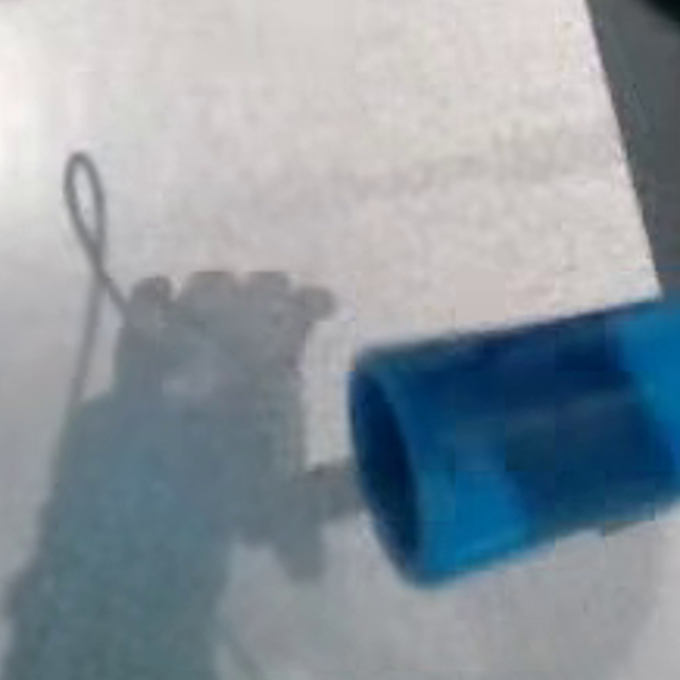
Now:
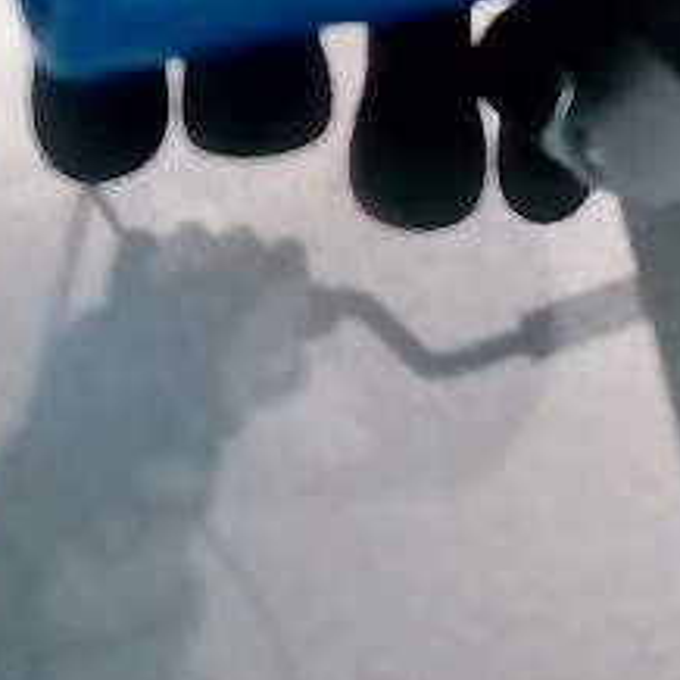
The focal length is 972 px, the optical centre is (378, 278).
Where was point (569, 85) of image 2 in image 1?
moved
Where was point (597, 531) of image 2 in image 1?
out of view
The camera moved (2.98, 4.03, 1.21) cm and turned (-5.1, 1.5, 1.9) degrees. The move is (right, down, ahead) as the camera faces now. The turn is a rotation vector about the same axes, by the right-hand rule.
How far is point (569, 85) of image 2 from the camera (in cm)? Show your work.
Match in image 1: it moved, so can't triangulate
Depth by eye: about 10.5 cm
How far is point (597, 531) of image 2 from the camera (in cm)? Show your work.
Match in image 1: out of view, so can't triangulate
Depth by eye: about 49.4 cm
